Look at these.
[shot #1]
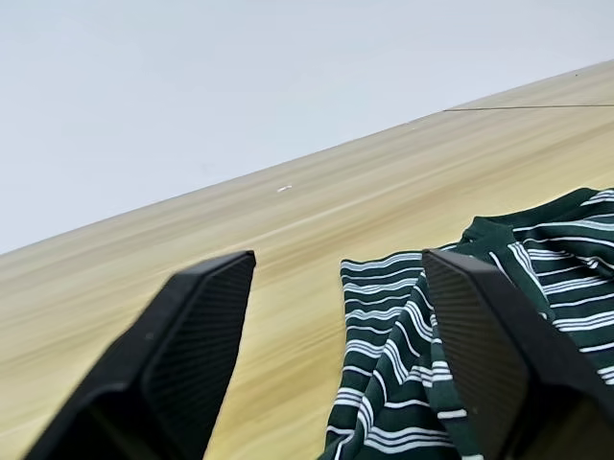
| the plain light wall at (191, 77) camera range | 51.6 centimeters |
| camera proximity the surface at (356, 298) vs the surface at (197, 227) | the surface at (356, 298) |
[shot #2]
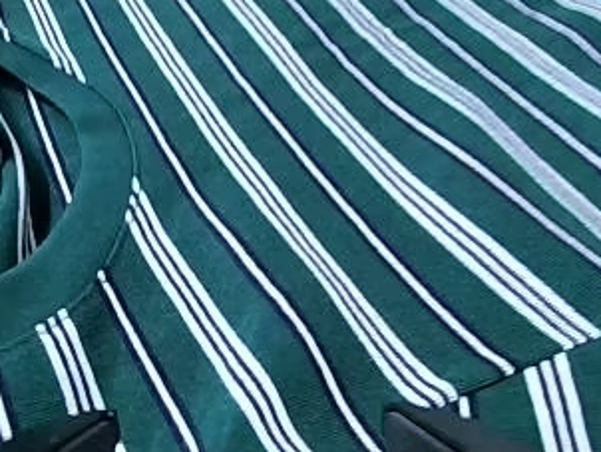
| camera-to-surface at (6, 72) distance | 24.4 centimeters |
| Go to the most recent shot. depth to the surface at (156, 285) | 17.5 centimeters |
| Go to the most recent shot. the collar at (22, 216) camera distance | 19.2 centimeters |
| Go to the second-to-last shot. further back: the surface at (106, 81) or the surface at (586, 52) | the surface at (586, 52) |
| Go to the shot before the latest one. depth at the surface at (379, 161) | 53.6 centimeters |
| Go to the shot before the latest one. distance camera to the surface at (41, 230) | 54.7 centimeters |
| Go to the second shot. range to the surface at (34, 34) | 26.8 centimeters |
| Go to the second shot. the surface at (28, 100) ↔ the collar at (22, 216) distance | 6.1 centimeters |
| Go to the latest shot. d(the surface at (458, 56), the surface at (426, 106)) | 3.3 centimeters |
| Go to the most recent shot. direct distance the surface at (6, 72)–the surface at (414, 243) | 17.1 centimeters |
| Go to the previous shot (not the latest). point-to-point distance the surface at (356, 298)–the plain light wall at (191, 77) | 50.7 centimeters |
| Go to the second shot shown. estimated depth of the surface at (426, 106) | 23.0 centimeters |
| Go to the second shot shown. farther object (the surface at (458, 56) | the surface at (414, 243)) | the surface at (458, 56) |
